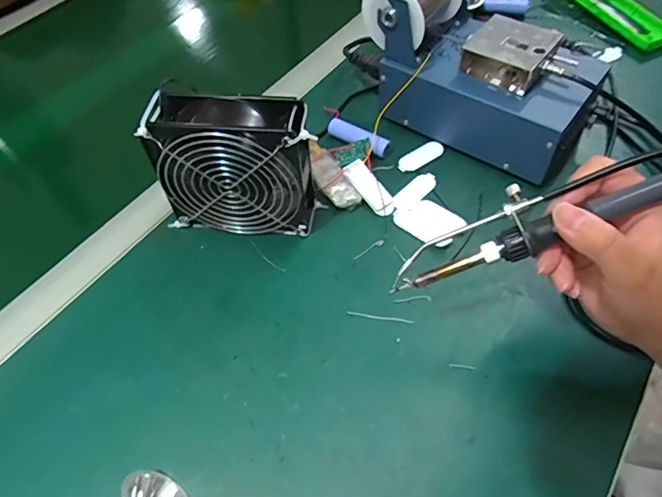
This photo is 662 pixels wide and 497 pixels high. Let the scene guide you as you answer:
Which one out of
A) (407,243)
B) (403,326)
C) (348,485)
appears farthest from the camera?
(407,243)

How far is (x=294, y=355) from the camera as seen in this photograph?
1.231ft

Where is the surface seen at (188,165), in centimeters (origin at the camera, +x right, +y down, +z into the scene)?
(-11.0, -6.4, 37.8)

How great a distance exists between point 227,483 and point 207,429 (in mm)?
40

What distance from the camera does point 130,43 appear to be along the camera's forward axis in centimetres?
132.0

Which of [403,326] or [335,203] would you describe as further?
[335,203]

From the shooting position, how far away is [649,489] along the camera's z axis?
1.274 feet

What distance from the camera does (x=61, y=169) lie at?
2.973ft

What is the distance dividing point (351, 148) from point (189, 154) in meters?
0.17

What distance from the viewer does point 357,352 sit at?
375mm

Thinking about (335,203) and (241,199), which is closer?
(241,199)

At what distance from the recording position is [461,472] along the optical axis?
32.3 cm

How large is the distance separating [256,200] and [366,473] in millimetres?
217

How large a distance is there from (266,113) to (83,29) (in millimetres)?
1138

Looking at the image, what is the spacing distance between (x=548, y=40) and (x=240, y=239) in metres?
0.32

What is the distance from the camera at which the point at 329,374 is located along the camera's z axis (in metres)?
0.36

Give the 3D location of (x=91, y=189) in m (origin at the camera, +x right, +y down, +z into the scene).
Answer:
(-0.461, -0.113, 0.943)

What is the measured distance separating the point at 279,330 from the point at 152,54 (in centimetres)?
124.3

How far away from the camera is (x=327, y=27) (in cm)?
111.3

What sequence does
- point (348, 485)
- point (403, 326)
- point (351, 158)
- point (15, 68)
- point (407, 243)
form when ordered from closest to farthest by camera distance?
point (348, 485) < point (403, 326) < point (407, 243) < point (351, 158) < point (15, 68)

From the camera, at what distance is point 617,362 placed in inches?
14.10

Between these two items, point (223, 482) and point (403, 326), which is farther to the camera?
point (403, 326)

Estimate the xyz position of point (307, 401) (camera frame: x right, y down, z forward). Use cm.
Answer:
(-1.7, 10.8, 35.4)
